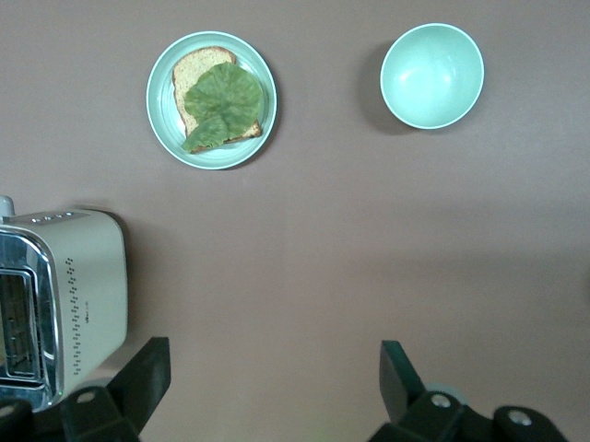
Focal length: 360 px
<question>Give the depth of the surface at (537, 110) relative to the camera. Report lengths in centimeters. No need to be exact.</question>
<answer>That's 52 cm.</answer>
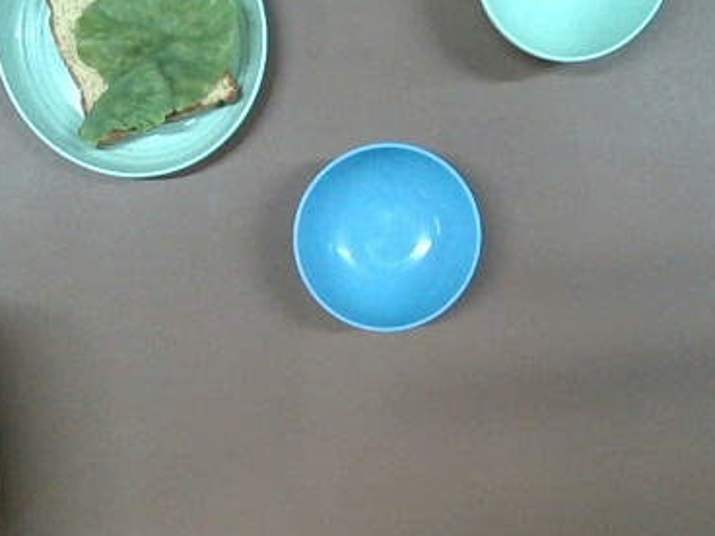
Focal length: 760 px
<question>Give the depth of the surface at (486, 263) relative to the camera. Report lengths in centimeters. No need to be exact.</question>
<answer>That's 61 cm.</answer>
